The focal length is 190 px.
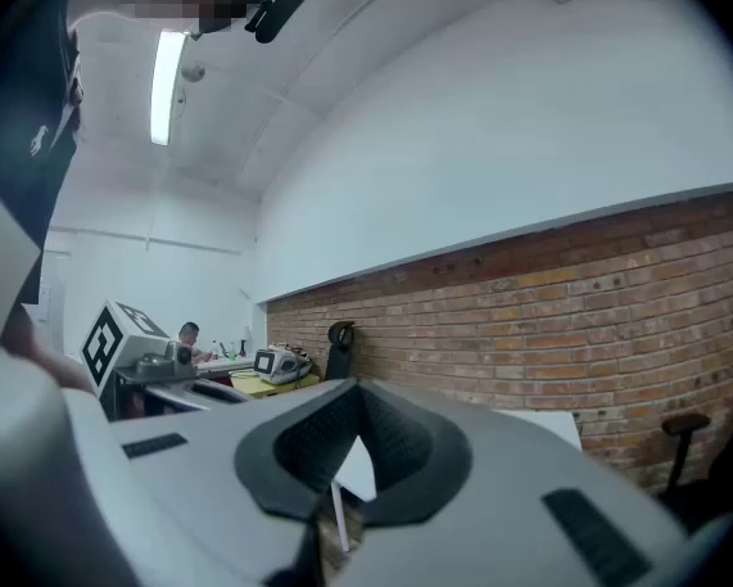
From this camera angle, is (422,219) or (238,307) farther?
(238,307)

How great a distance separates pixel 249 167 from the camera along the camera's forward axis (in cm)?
194.5

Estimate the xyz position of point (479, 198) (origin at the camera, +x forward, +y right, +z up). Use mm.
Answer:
(617, 420, 352)

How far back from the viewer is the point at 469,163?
25.18 inches

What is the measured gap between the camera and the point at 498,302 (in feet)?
2.23

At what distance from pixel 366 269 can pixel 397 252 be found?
0.666 ft

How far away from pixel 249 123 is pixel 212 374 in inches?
96.18

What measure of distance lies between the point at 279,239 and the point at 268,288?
0.51 m

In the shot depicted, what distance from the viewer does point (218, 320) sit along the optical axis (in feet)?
6.15

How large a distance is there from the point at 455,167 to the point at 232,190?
2777 millimetres

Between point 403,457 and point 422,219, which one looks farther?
point 422,219

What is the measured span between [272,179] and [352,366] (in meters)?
2.51

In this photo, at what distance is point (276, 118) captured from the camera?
141.0 centimetres

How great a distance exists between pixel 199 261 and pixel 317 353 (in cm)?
173.8

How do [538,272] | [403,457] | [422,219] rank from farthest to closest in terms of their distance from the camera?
1. [422,219]
2. [538,272]
3. [403,457]

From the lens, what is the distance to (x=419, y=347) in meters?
0.91

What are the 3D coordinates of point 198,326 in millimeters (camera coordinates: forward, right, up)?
(1544, -1641, -335)

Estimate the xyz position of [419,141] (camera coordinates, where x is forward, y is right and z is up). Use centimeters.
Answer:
(79.8, 26.1, 75.2)

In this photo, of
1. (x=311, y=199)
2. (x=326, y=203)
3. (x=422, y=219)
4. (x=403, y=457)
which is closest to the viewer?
(x=403, y=457)

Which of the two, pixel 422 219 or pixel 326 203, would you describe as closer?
pixel 422 219

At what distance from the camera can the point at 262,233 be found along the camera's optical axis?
7.267 feet

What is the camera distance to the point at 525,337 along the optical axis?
1.958 feet

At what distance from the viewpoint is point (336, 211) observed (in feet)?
3.92
